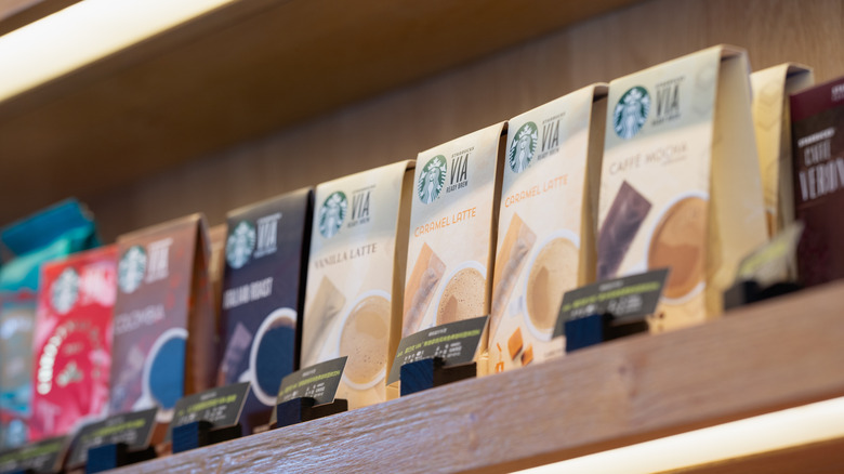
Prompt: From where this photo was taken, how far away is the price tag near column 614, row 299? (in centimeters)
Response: about 104.6cm

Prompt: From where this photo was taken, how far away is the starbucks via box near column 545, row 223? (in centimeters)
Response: about 116.0cm

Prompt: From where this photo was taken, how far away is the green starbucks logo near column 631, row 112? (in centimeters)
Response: about 112.8cm

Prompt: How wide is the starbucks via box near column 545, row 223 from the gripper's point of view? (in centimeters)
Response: about 6.7cm

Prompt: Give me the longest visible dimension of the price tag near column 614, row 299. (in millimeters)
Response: about 71mm

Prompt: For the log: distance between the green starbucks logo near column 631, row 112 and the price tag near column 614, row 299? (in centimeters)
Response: about 15.1cm

